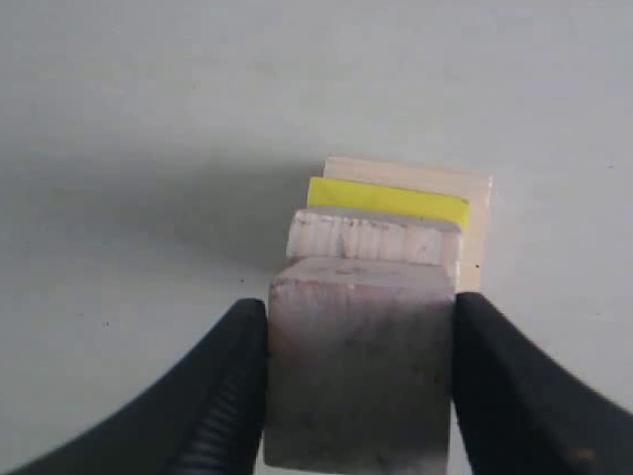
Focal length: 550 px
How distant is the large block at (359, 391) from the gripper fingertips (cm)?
I'd put it at 1.4 cm.
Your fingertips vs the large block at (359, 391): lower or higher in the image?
The fingertips are higher in the image.
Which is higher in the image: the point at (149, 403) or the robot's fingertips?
In the image, the robot's fingertips appear higher than the point at (149, 403).
